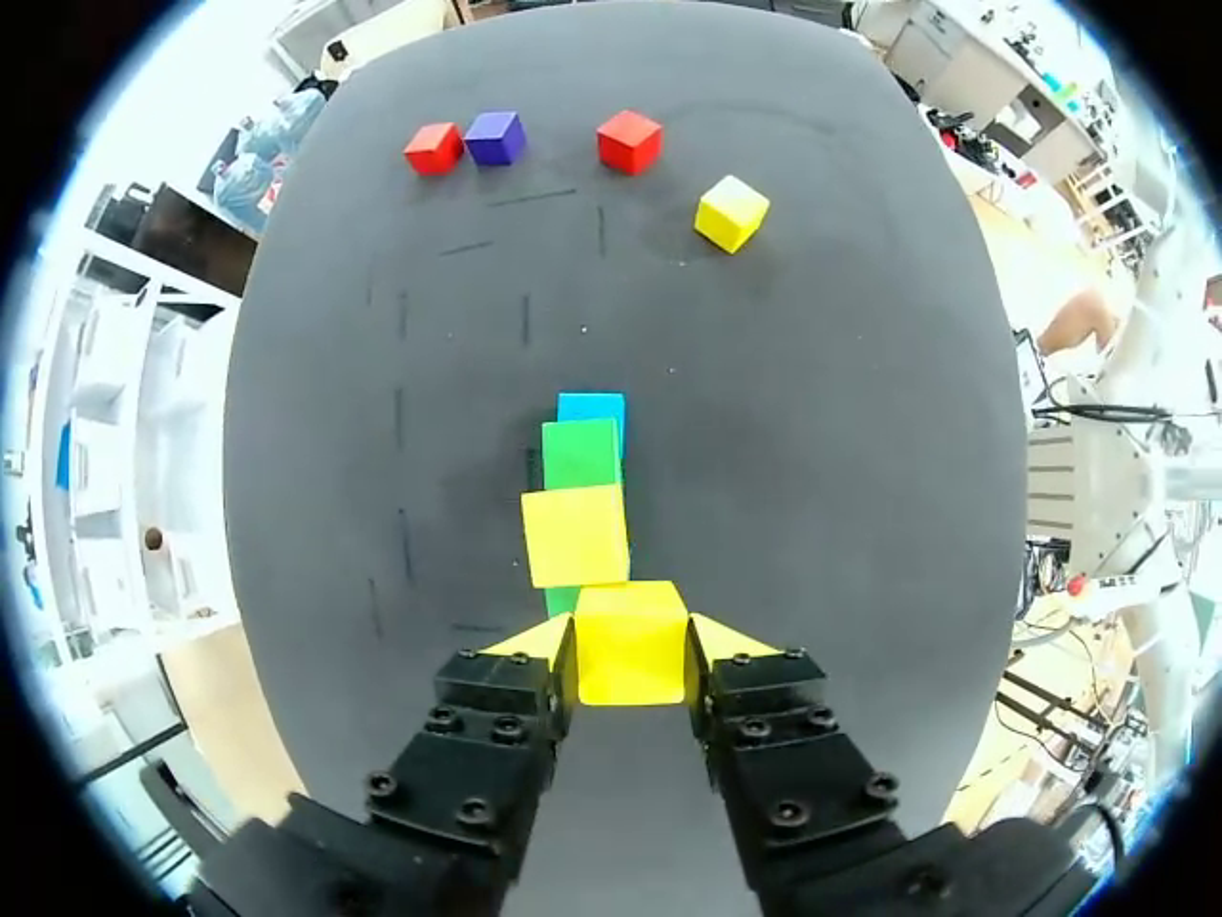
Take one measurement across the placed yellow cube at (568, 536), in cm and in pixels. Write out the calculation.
True size ≈ 3.1 cm
Edges: (526, 541), (625, 531)
Size in the image = √((625 − 526)² + (541 − 531)²) = 100 px
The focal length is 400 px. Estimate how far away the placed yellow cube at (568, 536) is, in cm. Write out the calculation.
Depth = focal length × true size ÷ size in the image = 400 × 3.1 ÷ 100 = 12.4 cm
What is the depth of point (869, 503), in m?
0.21
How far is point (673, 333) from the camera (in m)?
0.21
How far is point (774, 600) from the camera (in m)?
0.21
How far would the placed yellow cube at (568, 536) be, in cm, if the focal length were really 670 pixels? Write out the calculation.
Depth = focal length × true size ÷ size in the image = 670 × 3.1 ÷ 100 = 20.8 cm
